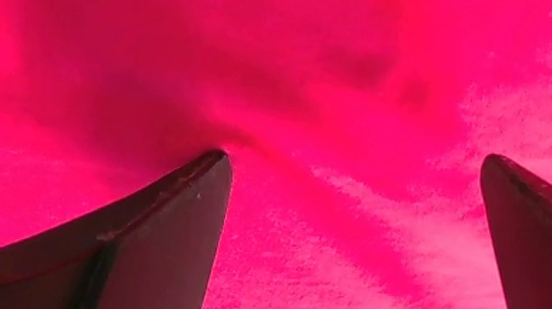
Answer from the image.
The cloth at (355, 163) appears at a camera distance of 16.5 centimetres.
